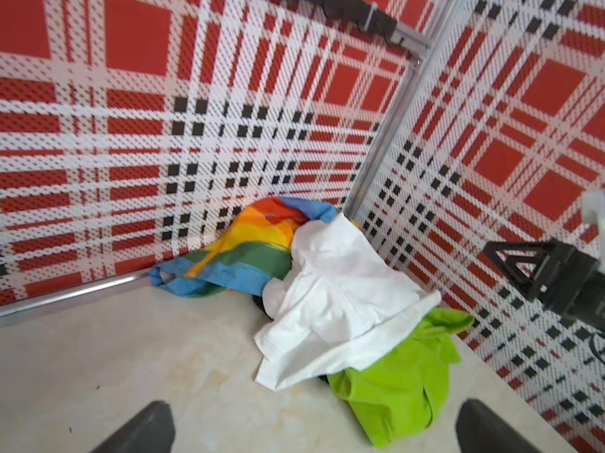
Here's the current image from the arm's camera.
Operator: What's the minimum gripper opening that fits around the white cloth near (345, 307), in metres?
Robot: about 0.269 metres
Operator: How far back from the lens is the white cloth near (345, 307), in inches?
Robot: about 17.8 inches
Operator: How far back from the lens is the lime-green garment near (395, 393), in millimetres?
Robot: about 414 millimetres
